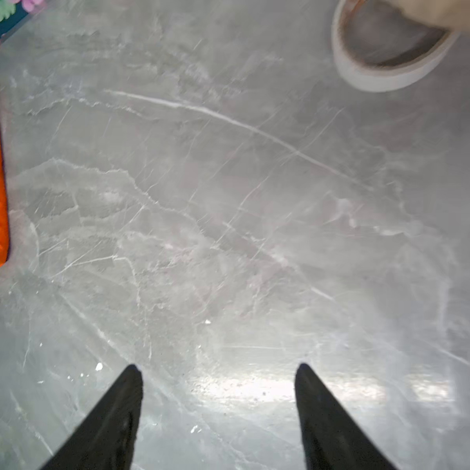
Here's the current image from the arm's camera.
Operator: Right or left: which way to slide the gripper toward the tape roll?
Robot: Pretty sure it's right.
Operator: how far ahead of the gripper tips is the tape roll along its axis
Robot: 0.177 metres.
